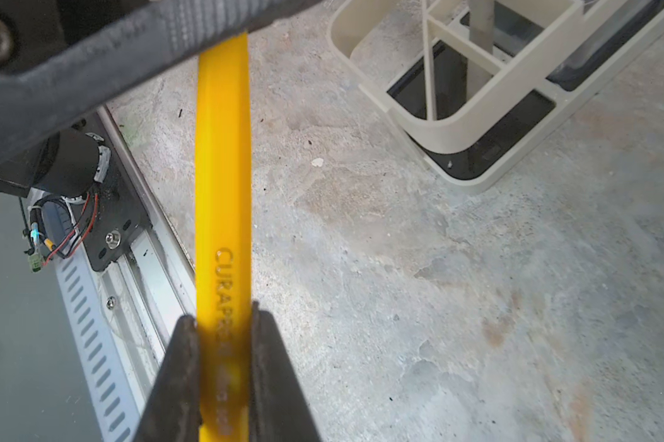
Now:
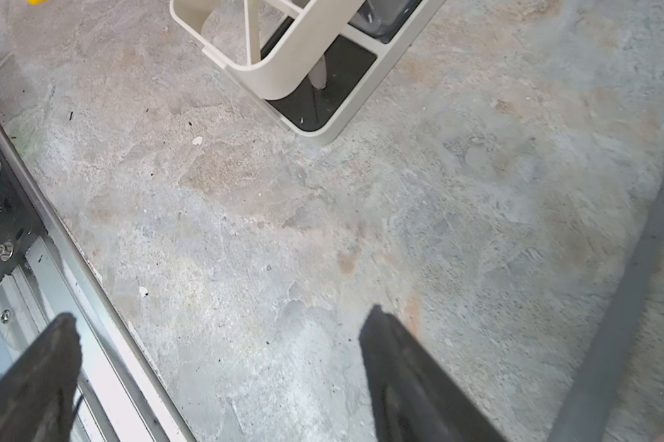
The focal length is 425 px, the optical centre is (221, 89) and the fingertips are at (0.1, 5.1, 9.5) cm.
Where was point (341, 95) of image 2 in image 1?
[502, 143]
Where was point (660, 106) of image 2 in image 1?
out of view
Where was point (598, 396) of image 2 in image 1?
out of view
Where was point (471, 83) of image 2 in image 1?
out of view
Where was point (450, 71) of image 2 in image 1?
[652, 133]
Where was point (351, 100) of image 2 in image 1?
[516, 151]
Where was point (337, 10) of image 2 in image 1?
[543, 65]
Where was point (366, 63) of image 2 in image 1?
[539, 111]
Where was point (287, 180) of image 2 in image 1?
[424, 225]
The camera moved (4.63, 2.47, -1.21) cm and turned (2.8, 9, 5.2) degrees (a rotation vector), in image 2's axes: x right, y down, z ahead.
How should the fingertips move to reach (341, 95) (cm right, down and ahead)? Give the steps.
Same point in image 1: (502, 143)
Lens distortion: small
Without the rotation = (502, 143) rotated by (-2.8, -9, -5.2) degrees = (420, 138)
Parallax in x = 420 - 341 = 79 px
Pixels from centre = 420 - 221 = 199 px
Depth = (focal length × move right - pixels from centre × move ahead) / parallax = (425 × 4.63 - 199 × (-1.21)) / 79 = (1967.75 - (-240.79)) / 79 = 2208.54 / 79 = 28.0 cm
Right of the camera = (x - centre x) × depth / focal length = (341 - 221) × 28.0 / 425 = 7.9 cm
Down from the camera = (y - centre y) × depth / focal length = (95 - 89) × 28.0 / 425 = 0.4 cm
Offset = (right, down, depth) - fingertips = (7.9, 0.4, 28.0) - (0.1, 5.1, 9.5) = (7.8, -4.7, 18.5) cm
Would the fingertips close on that exact spot? no
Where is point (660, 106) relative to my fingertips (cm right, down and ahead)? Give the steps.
Same point in image 1: out of view, so can't triangulate
Depth ≈ 21.3 cm
Right of the camera ≈ 22.1 cm
Down from the camera ≈ 0.7 cm
Offset = (right, down, depth) - fingertips = (22.1, 0.7, 21.3) - (0.1, 5.1, 9.5) = (22.0, -4.4, 11.8) cm
Would the fingertips close on that exact spot? no
